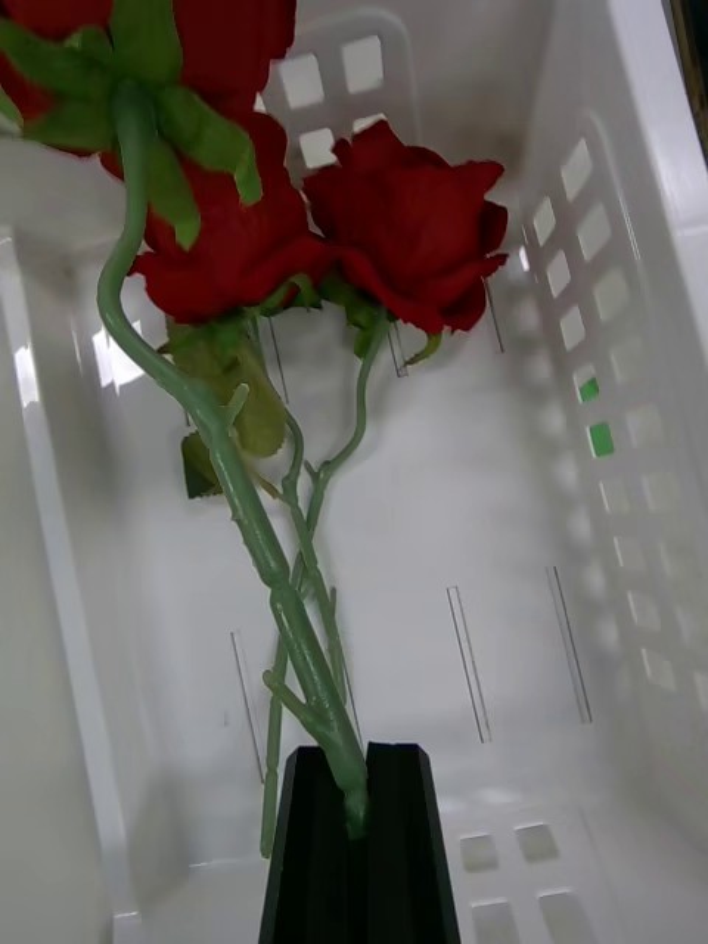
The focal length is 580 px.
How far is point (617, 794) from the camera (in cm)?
25.2
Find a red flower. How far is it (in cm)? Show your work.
Pixel: (427, 241)
Edges: (305, 190), (502, 263)
Apparent size = √((502 - 305)² + (263 - 190)²) = 210 px
Actual size ≈ 8.6 cm
Depth = focal length · actual size / apparent size = 580 · 8.6 / 210 = 23.8 cm
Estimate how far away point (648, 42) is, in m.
0.17
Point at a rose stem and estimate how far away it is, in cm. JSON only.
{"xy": [328, 469], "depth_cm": 27.4}
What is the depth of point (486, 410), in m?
0.27
